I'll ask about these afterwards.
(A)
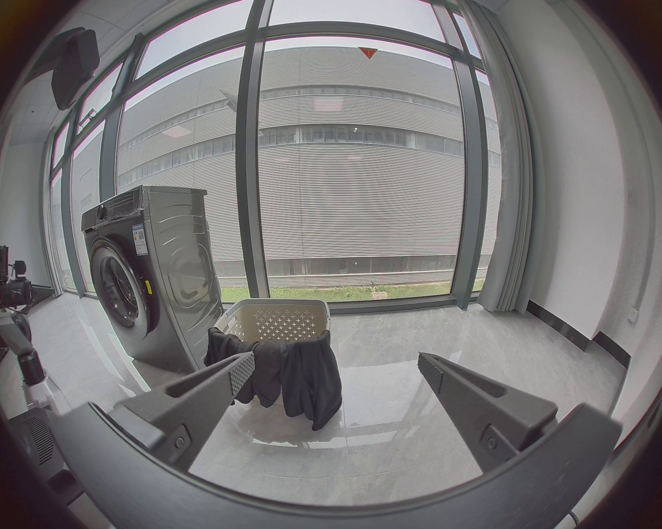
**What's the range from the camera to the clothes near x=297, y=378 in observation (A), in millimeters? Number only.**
449

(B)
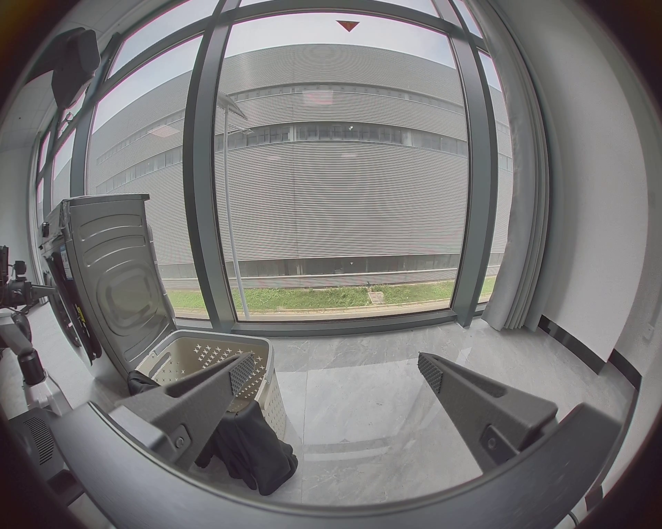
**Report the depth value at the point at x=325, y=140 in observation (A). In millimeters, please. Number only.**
934

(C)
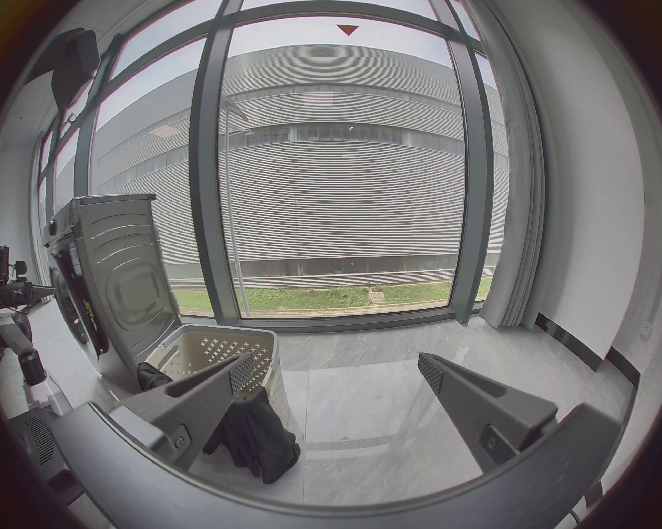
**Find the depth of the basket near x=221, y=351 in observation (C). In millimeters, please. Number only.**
524

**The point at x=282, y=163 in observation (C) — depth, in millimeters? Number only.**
796

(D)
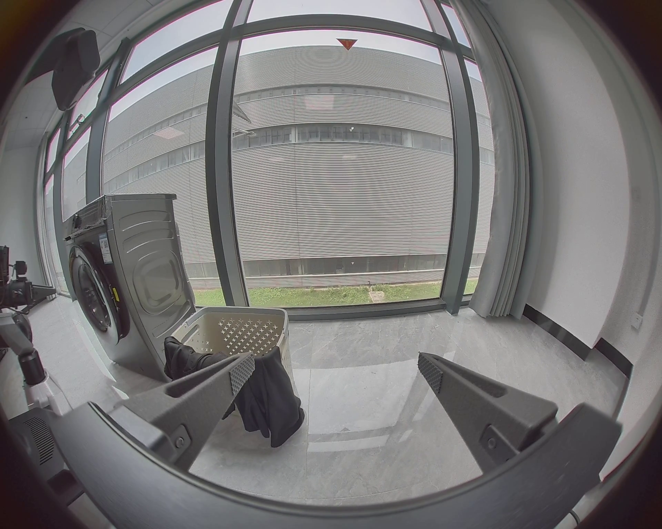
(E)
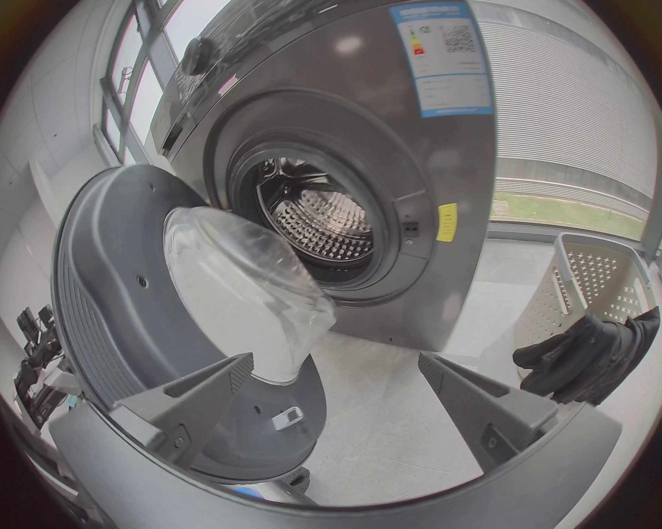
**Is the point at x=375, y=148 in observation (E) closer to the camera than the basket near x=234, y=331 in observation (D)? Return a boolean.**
true

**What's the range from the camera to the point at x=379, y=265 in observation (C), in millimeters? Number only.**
999

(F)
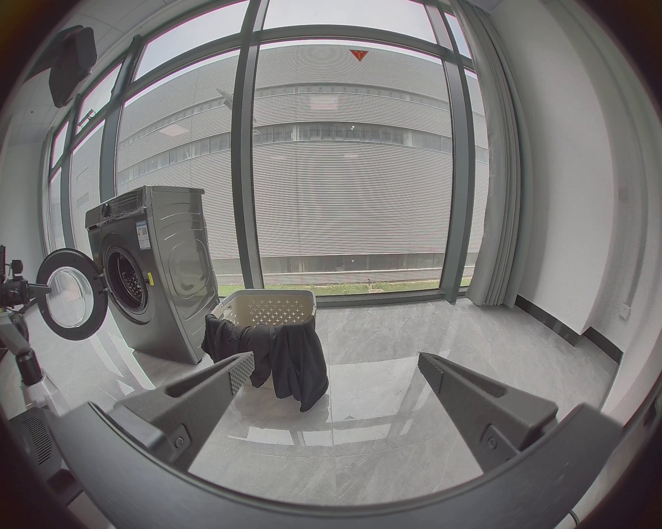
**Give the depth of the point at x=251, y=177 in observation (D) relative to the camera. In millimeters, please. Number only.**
919

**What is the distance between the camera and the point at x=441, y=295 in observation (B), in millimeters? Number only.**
1058

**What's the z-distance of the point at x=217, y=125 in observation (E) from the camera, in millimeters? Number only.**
193

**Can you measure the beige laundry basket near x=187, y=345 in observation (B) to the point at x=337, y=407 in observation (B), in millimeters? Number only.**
581

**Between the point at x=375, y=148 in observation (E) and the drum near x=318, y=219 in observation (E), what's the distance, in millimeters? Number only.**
454

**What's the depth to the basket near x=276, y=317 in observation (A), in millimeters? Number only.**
711

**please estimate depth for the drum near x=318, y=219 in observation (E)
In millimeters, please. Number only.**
607

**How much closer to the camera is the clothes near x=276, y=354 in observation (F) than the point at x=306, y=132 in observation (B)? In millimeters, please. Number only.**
219

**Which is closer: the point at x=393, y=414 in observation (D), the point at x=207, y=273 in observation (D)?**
point at x=393, y=414 in observation (D)

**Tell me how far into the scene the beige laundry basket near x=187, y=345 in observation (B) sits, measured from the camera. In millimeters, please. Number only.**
463

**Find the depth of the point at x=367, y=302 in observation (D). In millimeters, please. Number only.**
1209

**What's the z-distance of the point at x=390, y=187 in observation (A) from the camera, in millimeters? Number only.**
1039

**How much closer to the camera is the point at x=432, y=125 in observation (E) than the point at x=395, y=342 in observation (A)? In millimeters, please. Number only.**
782

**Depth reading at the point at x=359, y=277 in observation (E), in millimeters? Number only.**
348

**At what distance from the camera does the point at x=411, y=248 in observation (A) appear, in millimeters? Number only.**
1167

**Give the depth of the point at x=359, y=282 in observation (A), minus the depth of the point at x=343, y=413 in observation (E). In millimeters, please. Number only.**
777

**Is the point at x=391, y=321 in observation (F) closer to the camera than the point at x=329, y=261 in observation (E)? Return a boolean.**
false

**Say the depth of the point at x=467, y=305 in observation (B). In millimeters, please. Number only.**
922

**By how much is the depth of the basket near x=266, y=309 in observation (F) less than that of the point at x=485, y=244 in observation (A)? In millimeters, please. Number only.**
358

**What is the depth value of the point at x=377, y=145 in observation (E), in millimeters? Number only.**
161

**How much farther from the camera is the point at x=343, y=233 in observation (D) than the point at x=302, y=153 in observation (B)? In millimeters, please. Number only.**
296

